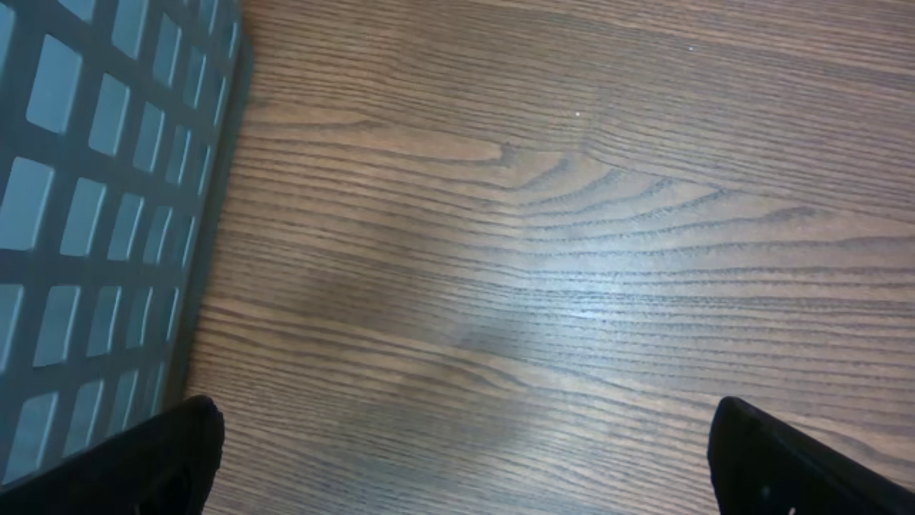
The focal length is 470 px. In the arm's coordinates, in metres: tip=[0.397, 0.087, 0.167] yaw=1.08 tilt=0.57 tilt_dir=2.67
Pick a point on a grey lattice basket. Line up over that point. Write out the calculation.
Grey lattice basket: pixel (125, 70)
Where the gripper would land: (462, 352)
Error right in the image ≈ -0.120 m
Error up in the image ≈ 0.107 m
Image right, in the arm's axes = (cos(yaw), sin(yaw)) = (cos(1.08), sin(1.08)) = (0.471, 0.882)
Image up, in the arm's axes = (-sin(yaw), cos(yaw)) = (-0.882, 0.471)
Move = error right × image right + error up × image up = -0.120 × (0.471, 0.882) + 0.107 × (-0.882, 0.471) = (-0.151, -0.055) m
Goal = tip + move = (0.397, 0.087) + (-0.151, -0.055) = (0.246, 0.032) m
Distance to move = √((-0.151)² + (-0.055)²) = 0.161 m
Already lined up (within 0.02 m)? 0.161 ≥ 0.02, so no
